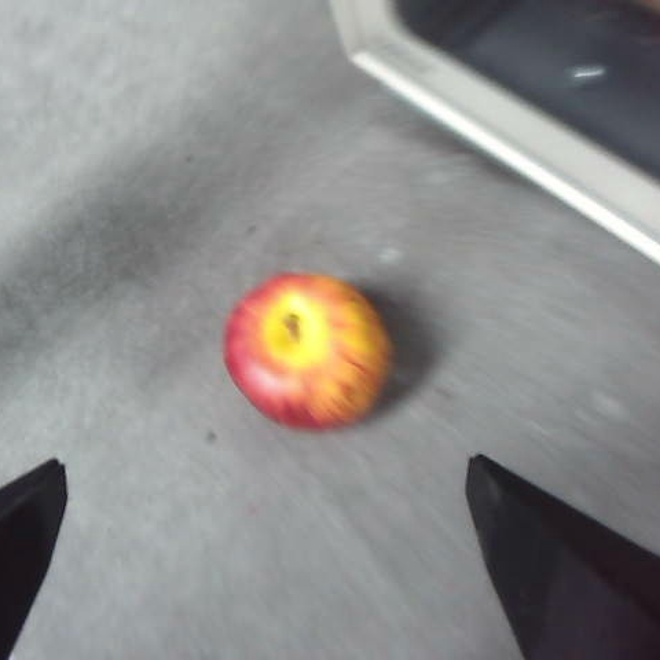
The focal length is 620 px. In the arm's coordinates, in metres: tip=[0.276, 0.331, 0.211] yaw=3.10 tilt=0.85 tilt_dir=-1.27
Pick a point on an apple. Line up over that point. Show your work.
Apple: pixel (307, 349)
Spot straight below the gripper: (410, 548)
Gap right in the image ~ -0.027 m
Gap up in the image ~ 0.075 m
Image right, in the arm's axes = (cos(yaw), sin(yaw)) = (cos(3.10), sin(3.10)) = (-0.999, 0.042)
Image up, in the arm's axes = (-sin(yaw), cos(yaw)) = (-0.042, -0.999)
Move = gap right * image right + gap up * image up = -0.027 * (-0.999, 0.042) + 0.075 * (-0.042, -0.999) = (0.024, -0.076) m
Goal = tip + move = (0.276, 0.331) + (0.024, -0.076) = (0.300, 0.255) m
Distance to move = sqrt(0.024**2 + (-0.076)**2) = 0.080 m
Lined up to begin with (within 0.02 m)? 0.080 >= 0.02, so no
